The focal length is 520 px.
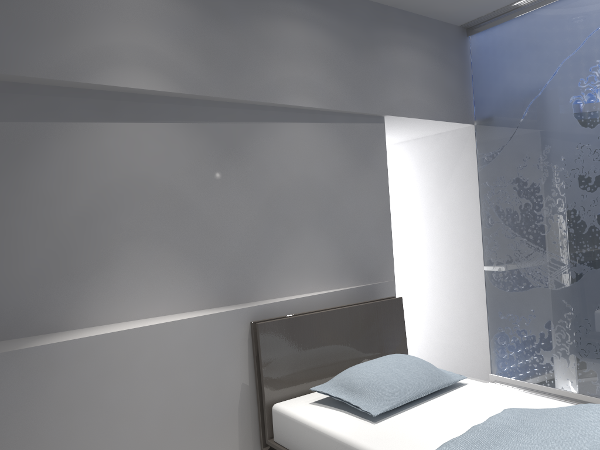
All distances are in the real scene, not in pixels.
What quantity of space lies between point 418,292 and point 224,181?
246 cm

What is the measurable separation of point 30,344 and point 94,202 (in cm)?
69

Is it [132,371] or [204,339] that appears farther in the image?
[204,339]

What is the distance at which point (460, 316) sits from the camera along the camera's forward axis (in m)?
4.24

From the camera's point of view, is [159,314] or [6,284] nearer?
[6,284]

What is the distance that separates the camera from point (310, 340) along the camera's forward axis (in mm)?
2793

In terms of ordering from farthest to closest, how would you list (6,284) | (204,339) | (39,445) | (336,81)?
(336,81) > (204,339) > (6,284) > (39,445)

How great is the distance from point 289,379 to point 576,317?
2.03 meters

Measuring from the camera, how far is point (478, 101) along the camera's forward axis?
13.0ft

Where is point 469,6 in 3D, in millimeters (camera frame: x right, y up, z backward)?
(1181, 1520, -3618)

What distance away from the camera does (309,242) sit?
10.2 ft

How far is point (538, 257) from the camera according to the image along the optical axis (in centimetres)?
363

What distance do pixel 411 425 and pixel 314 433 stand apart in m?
0.42

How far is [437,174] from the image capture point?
4.35 m

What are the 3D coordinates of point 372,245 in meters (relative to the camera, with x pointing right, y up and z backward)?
(0.47, -0.14, -3.38)

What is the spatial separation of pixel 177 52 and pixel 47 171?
85 centimetres

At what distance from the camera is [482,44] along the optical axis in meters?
3.91

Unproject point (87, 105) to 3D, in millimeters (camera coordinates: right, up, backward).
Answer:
(-987, 555, -2407)

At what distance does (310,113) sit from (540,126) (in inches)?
64.8

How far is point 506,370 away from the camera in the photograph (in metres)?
3.88

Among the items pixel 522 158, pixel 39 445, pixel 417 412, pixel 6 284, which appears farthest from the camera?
pixel 522 158

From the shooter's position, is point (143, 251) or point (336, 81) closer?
point (143, 251)

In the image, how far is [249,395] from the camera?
2.67m
